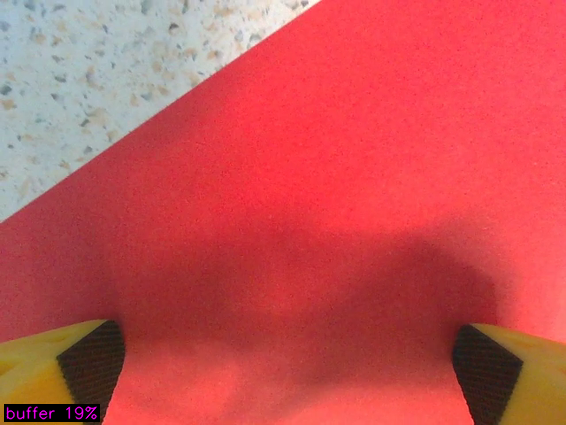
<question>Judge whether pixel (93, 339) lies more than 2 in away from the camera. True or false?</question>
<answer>True.</answer>
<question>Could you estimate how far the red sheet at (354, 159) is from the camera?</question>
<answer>3.4 in.</answer>
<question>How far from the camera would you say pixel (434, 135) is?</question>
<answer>3.4 in.</answer>
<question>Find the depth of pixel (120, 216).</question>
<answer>3.6 in.</answer>
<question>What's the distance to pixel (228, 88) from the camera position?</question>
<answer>3.4 in.</answer>
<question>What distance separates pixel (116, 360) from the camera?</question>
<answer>3.6 in.</answer>
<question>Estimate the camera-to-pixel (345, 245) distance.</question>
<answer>3.5 in.</answer>
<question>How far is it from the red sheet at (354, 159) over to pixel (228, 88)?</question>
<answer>1.4 in.</answer>
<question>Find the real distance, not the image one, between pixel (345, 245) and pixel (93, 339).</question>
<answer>2.6 in.</answer>
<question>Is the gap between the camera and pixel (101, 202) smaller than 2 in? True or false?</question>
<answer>False.</answer>
